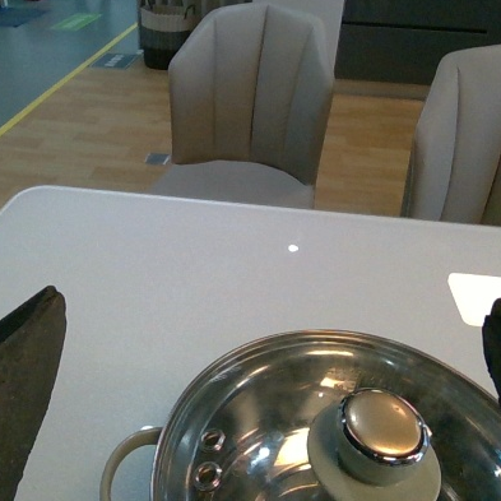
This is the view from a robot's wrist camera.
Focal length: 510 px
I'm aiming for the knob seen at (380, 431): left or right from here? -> Right
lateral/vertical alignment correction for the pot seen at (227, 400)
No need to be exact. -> 1 centimetre left; 22 centimetres down
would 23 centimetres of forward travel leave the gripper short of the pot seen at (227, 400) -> No
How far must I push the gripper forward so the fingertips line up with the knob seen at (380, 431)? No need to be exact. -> 9 centimetres
